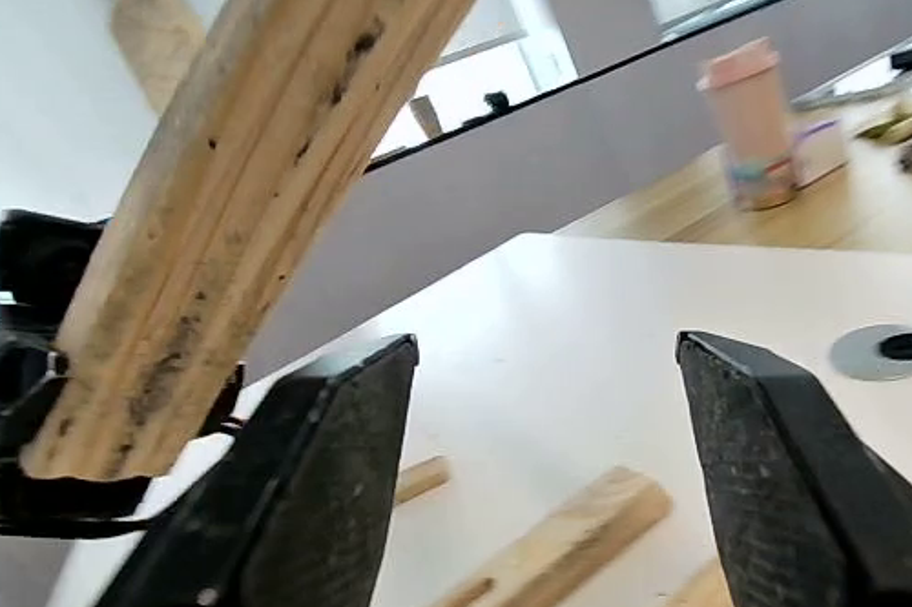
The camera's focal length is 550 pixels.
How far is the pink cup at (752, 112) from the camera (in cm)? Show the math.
Actual size ≈ 17.8 cm
Opposite edges: (732, 52), (782, 201)
Size in pixels = sqrt((782 - 732)^2 + (201 - 52)^2) = 157 px
Depth = focal length * actual size / size in pixels = 550 * 17.8 / 157 = 62.4 cm
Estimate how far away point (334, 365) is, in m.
0.079
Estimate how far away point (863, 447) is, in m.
0.062
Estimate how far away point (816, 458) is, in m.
0.060
